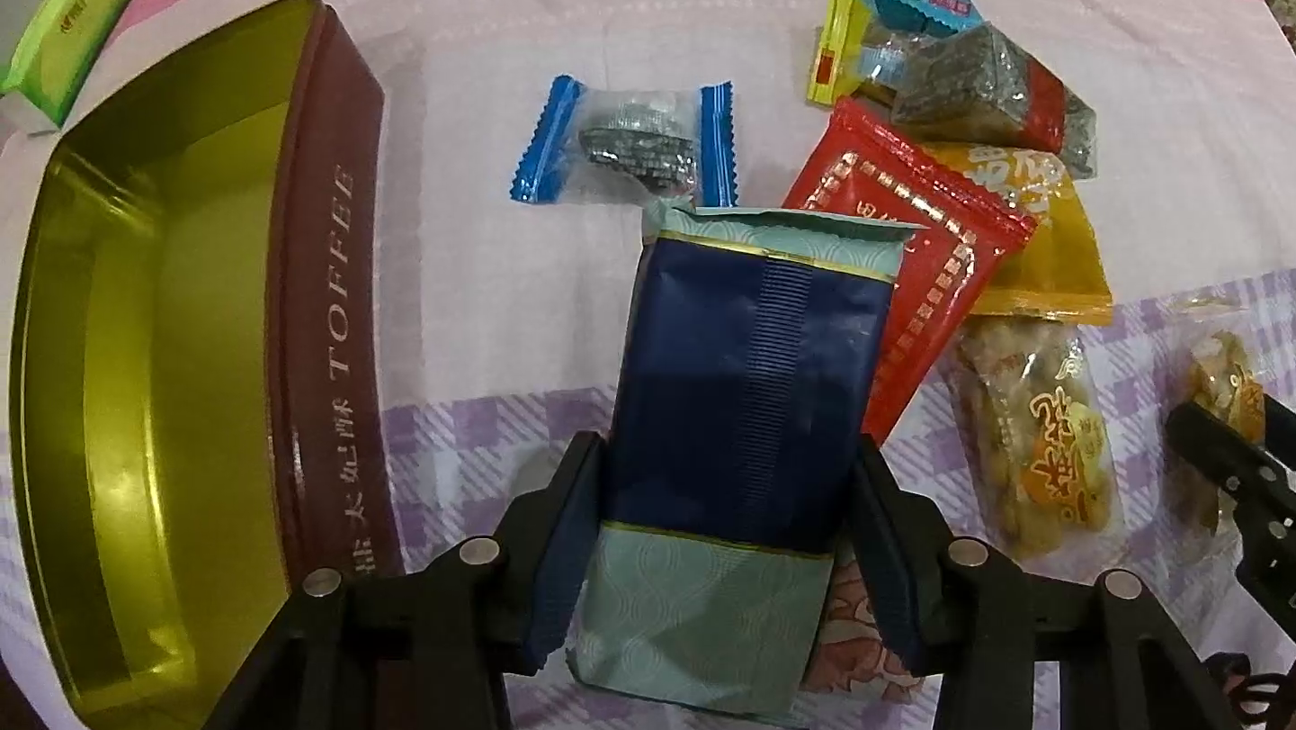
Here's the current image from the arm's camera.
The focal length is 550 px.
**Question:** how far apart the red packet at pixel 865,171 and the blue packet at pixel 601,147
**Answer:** Roughly 2.7 inches.

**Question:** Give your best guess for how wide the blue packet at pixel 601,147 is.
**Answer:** Roughly 1.2 inches.

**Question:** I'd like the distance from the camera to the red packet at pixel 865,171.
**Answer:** Roughly 5.2 inches.

